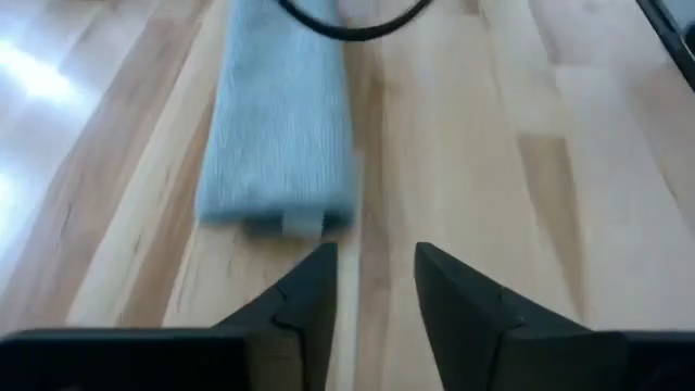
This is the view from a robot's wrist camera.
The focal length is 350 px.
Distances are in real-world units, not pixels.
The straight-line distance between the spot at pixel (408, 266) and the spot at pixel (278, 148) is 9 cm.
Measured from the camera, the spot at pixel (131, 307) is 17 cm away.
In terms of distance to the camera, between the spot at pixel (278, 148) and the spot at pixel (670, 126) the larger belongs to the spot at pixel (670, 126).
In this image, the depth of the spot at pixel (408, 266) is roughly 18 cm.
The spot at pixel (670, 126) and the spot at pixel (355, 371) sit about 26 cm from each other.
